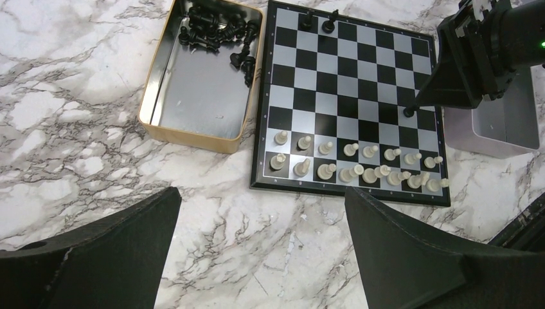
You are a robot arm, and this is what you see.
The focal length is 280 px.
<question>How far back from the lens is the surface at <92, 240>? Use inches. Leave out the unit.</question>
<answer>3.1</answer>
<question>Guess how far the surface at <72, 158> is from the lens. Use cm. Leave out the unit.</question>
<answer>32.4</answer>
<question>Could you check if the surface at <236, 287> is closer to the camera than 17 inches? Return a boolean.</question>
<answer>True</answer>
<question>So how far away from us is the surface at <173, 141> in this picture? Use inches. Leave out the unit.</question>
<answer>13.4</answer>
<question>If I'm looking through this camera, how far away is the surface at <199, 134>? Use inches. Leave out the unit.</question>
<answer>12.2</answer>
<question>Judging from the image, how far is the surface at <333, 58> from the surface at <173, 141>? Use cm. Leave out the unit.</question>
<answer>25.5</answer>
